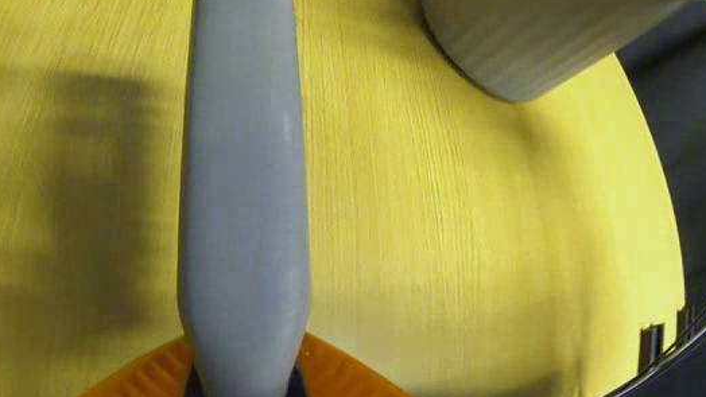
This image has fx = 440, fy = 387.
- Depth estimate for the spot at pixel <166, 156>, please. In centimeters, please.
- ~23.7 centimeters.
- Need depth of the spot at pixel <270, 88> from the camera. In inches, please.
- ~4.6 inches.
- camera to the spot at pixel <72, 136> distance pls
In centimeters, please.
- ~21.0 centimeters.
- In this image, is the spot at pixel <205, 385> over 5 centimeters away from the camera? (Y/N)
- Y.
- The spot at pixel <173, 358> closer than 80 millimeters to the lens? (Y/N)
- N.
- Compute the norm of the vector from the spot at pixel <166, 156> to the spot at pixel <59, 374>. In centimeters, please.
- ~15.8 centimeters.
